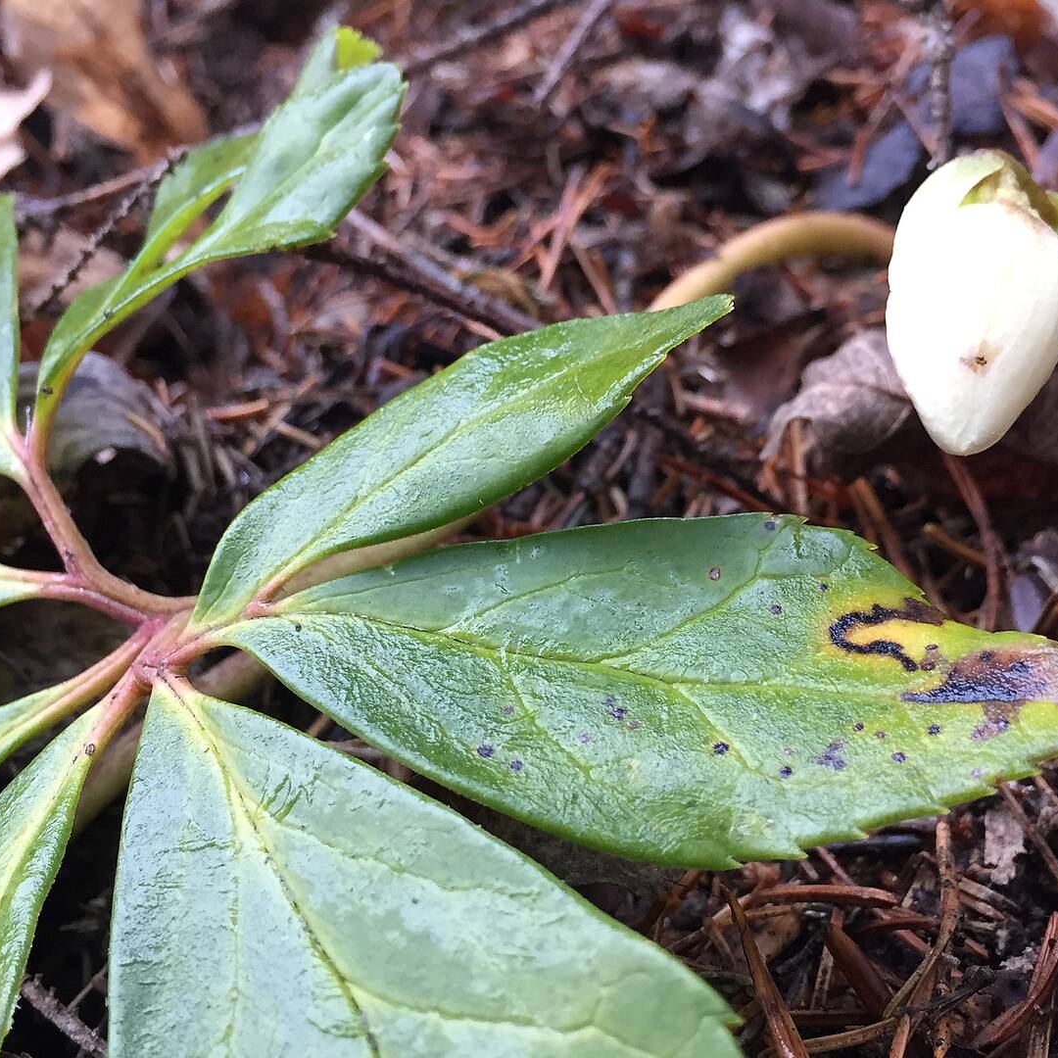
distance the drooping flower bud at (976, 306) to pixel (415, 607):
69 mm
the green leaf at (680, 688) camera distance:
126 mm
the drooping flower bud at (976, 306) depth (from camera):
136 mm
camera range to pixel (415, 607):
135 mm
